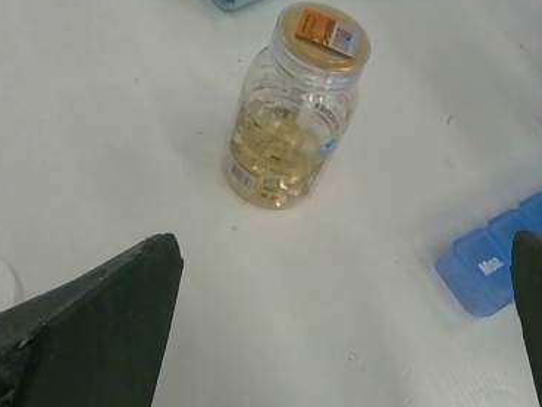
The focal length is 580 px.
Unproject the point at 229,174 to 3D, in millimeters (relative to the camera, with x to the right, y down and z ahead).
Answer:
(-19, -15, 284)

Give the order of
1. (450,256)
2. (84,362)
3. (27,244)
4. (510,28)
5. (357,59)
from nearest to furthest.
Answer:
(84,362) < (357,59) < (27,244) < (450,256) < (510,28)

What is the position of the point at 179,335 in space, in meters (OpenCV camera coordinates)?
(-0.036, 0.054, 0.245)

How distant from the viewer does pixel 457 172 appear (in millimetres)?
332

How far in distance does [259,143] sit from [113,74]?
106 millimetres

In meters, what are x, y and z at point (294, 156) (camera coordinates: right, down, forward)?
(0.011, -0.021, 0.253)

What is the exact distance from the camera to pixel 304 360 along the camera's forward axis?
0.251 metres

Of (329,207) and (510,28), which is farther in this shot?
(510,28)

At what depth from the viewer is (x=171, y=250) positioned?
0.148 meters

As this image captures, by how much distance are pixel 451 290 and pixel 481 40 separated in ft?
0.728

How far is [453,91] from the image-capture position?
1.221 feet

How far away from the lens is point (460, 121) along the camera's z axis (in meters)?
0.358

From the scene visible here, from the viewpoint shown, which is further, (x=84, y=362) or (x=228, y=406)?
(x=228, y=406)

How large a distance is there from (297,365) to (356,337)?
31mm

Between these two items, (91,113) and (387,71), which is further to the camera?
(387,71)

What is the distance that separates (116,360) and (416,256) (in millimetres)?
206

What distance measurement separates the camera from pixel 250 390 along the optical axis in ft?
0.786

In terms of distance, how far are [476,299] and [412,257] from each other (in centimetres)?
3.9

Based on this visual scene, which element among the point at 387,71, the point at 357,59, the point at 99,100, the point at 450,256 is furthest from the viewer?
the point at 387,71

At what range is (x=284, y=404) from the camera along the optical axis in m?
0.239

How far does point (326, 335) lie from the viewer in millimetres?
259

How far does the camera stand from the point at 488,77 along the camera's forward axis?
1.283ft

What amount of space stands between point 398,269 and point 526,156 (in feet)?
0.456
